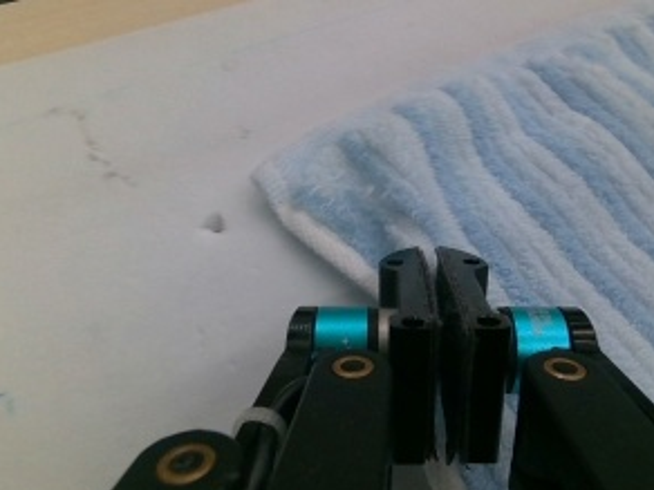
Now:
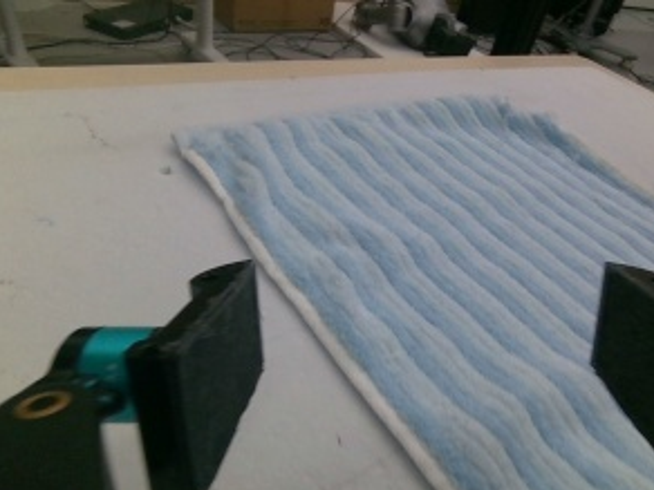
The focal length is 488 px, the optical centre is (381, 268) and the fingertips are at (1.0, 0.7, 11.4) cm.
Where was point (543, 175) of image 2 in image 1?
out of view
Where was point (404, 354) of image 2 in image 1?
out of view
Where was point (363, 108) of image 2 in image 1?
[584, 28]
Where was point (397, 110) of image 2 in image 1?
[647, 23]
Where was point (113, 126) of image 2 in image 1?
[125, 126]
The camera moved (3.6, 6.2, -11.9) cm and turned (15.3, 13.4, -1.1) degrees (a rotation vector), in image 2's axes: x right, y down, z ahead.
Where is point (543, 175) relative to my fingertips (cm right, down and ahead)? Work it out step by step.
Match in image 1: out of view, so can't triangulate
Depth ≈ 32.5 cm
Right of the camera = (x − centre x) × depth ÷ focal length = (543 − 381) × 32.5 ÷ 488 = 10.8 cm
Down from the camera = (y − centre y) × depth ÷ focal length = (175 − 268) × 32.5 ÷ 488 = -6.2 cm
Offset = (right, down, depth) − fingertips = (10.8, -6.2, 32.5) − (1.0, 0.7, 11.4) = (9.8, -6.9, 21.1) cm
Between the fingers? no
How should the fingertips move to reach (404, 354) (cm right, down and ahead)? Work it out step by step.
Match in image 1: out of view, so can't triangulate
Depth ≈ 18.4 cm
Right of the camera = (x − centre x) × depth ÷ focal length = (404 − 381) × 18.4 ÷ 488 = 0.9 cm
Down from the camera = (y − centre y) × depth ÷ focal length = (354 − 268) × 18.4 ÷ 488 = 3.2 cm
Offset = (right, down, depth) − fingertips = (0.9, 3.2, 18.4) − (1.0, 0.7, 11.4) = (-0.1, 2.5, 7.0) cm
Between the fingers? no
